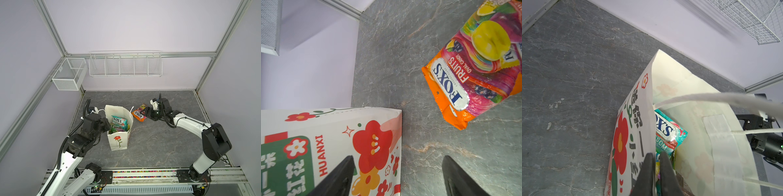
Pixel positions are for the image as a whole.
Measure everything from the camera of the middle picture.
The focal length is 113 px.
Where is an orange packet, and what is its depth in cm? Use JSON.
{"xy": [479, 70], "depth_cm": 14.5}
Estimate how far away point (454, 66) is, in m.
0.175
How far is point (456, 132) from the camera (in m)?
0.197
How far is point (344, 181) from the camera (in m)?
0.088
